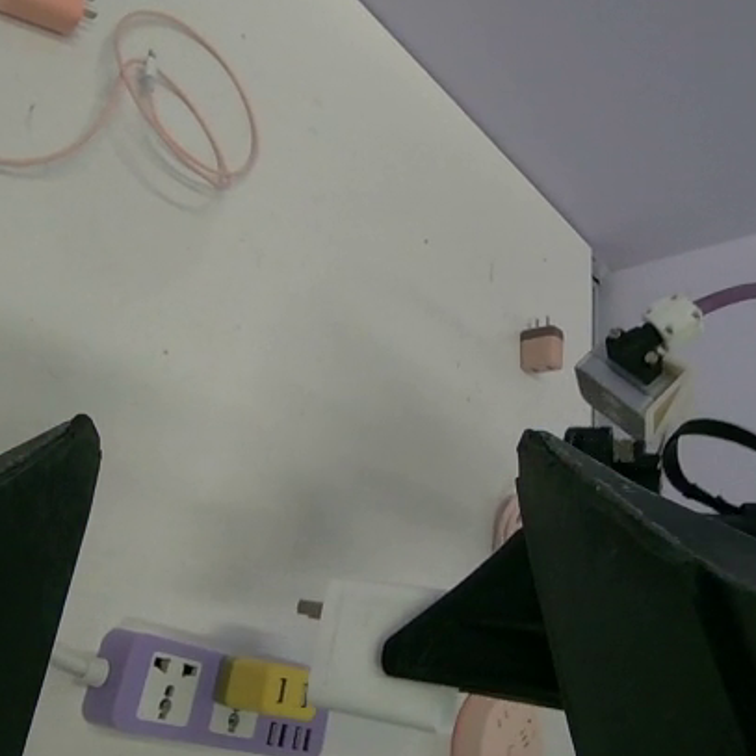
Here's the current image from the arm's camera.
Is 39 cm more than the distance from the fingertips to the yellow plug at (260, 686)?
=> Yes
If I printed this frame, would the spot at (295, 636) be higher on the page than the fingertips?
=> No
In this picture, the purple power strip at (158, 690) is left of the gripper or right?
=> Left
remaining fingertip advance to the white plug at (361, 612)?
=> 3.2 cm
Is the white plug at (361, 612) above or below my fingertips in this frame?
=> Below
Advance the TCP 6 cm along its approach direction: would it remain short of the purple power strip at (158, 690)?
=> No
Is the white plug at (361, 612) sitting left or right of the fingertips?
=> Right
